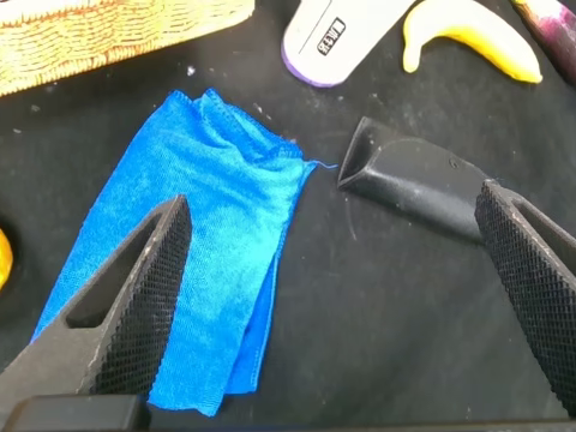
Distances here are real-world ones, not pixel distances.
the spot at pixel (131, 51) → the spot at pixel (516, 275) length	267 mm.
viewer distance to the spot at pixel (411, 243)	323 mm.
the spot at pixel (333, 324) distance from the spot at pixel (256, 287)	70 mm.
